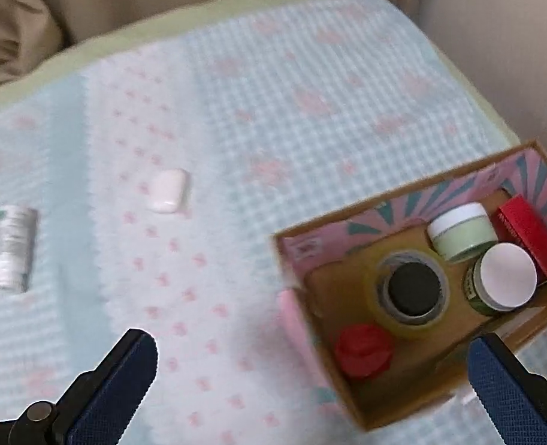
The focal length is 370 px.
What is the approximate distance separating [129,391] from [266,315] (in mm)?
280

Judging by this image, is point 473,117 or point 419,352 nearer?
point 419,352

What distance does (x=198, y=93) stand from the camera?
19.09 inches

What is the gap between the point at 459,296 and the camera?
0.349m

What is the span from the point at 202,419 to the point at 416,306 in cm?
23.5

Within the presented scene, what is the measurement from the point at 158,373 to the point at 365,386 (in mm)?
206

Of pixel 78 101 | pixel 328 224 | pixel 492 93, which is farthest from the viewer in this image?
pixel 492 93

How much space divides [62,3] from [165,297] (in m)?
0.645

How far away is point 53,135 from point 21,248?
0.179 metres

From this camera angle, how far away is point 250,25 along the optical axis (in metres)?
0.540

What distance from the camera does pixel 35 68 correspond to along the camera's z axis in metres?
0.567

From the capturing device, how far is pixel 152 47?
20.96 inches

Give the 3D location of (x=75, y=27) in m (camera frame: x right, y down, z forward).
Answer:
(-0.431, -0.409, 0.623)

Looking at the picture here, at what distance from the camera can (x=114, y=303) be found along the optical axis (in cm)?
37.2

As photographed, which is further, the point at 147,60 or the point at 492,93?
the point at 492,93

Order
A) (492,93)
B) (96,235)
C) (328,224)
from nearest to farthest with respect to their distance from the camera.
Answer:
(328,224)
(96,235)
(492,93)

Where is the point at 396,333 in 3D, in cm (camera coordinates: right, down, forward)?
(11.5, 10.5, 32.1)

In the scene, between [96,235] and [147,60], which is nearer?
[96,235]

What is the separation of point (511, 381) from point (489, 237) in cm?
29.5

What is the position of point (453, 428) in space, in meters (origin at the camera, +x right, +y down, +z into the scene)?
(0.171, 0.203, 0.288)

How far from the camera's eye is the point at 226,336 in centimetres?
35.5

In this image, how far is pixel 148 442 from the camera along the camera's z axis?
30.7 cm

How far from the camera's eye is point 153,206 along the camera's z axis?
0.413m
